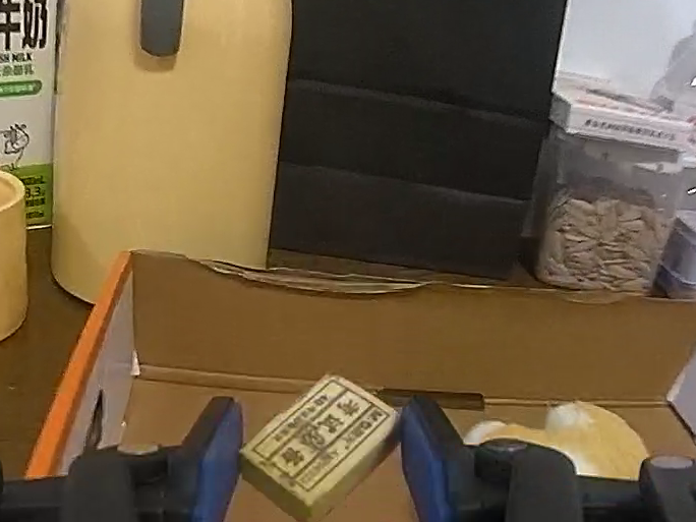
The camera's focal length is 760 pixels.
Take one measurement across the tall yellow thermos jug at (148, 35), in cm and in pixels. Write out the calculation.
True size ≈ 13.3 cm
Edge pixels: (60, 29), (290, 45)
Apparent size = √((290 - 60)² + (45 - 29)²) = 231 px
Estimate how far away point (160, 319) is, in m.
0.366
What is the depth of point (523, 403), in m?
0.399
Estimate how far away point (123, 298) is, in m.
0.332
